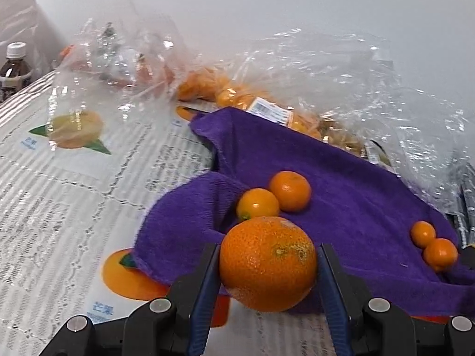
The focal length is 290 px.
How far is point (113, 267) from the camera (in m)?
0.151
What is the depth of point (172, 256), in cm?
16.3
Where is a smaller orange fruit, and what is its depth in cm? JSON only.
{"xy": [439, 253], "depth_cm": 27.6}
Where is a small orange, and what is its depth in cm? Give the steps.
Position in the image: (292, 190)
Endpoints: (280, 171), (303, 209)
Size in the image = sqrt((303 - 280)^2 + (209 - 171)^2) = 44 px
Actual size: about 4.1 cm
Depth = focal length * actual size / size in the image = 290 * 4.1 / 44 = 27.0 cm
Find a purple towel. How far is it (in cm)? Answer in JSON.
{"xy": [361, 211], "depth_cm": 33.2}
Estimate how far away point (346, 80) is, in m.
0.446
